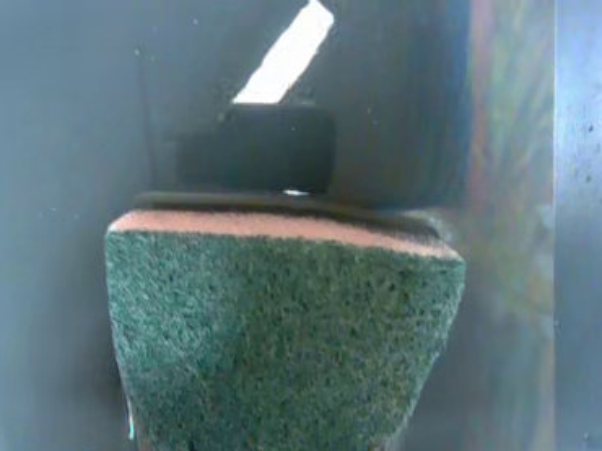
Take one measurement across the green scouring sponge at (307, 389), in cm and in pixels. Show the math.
True size ≈ 4.7 cm
Opposite edges: (124, 389), (422, 389)
Apparent size = 422 - 124 = 298 px
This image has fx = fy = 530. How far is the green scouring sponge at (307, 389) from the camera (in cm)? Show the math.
Depth = focal length * true size / apparent size = 530 * 4.7 / 298 = 8.4 cm
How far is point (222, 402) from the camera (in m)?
0.08
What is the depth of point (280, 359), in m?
0.08
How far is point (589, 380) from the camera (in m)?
0.10
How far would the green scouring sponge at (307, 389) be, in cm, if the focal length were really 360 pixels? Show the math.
Depth = focal length * true size / apparent size = 360 * 4.7 / 298 = 5.7 cm
